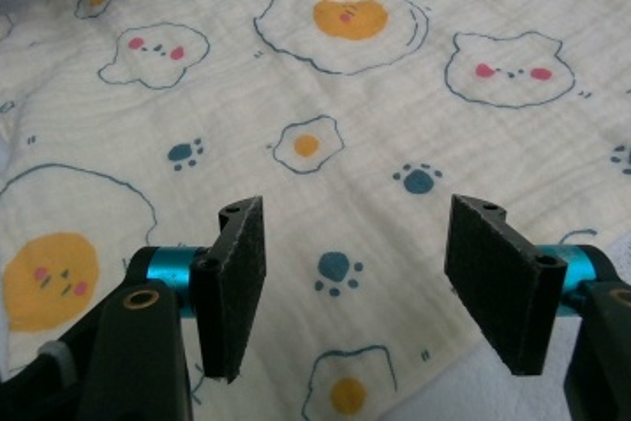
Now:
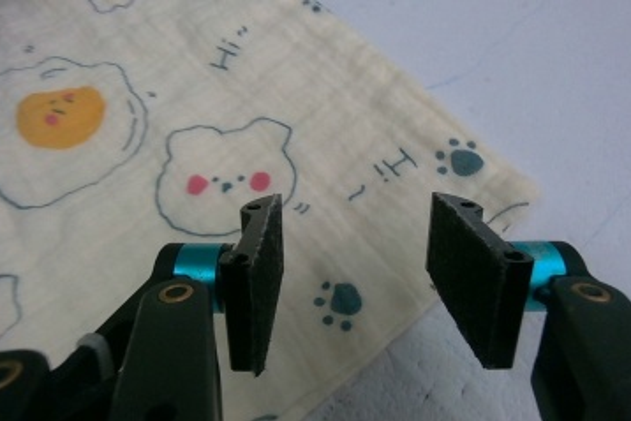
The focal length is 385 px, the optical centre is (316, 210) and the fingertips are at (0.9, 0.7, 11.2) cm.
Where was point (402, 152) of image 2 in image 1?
out of view
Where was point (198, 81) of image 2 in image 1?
[465, 4]
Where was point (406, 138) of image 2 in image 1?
out of view
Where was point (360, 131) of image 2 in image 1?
[626, 47]
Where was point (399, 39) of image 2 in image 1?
out of view
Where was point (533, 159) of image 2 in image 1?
out of view
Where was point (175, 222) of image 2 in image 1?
[467, 96]
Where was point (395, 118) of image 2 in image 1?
out of view
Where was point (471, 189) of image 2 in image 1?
out of view
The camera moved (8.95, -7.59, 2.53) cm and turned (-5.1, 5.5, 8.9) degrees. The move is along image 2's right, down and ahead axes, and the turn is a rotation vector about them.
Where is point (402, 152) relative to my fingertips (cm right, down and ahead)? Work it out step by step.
Match in image 1: out of view, so can't triangulate
Depth ≈ 14.0 cm
Right of the camera = (x - centre x) × depth / focal length = (402 - 316) × 14.0 / 385 = 3.1 cm
Down from the camera = (y - centre y) × depth / focal length = (152 - 210) × 14.0 / 385 = -2.1 cm
Offset = (right, down, depth) - fingertips = (3.1, -2.1, 14.0) - (0.9, 0.7, 11.2) = (2.2, -2.8, 2.8) cm
Between the fingers? no
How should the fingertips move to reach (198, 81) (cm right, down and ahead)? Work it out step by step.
Match in image 1: (465, 4)
Lens distortion: small
Corrected for the turn = (465, 4) rotated by (5.1, -5.5, -8.9) degrees = (394, -54)
Shift in x = 394 - 198 = 196 px
Pixels from centre = 394 - 316 = 78 px
Depth = (focal length × move right - pixels from centre × move ahead) / shift = (385 × 8.95 - 78 × 2.53) / 196 = (3445.75 - 197.34) / 196 = 3248.41 / 196 = 16.6 cm
Right of the camera = (x - centre x) × depth / focal length = (198 - 316) × 16.6 / 385 = -5.1 cm
Down from the camera = (y - centre y) × depth / focal length = (81 - 210) × 16.6 / 385 = -5.6 cm
Offset = (right, down, depth) - fingertips = (-5.1, -5.6, 16.6) - (0.9, 0.7, 11.2) = (-6.0, -6.3, 5.4) cm
Between the fingers? no
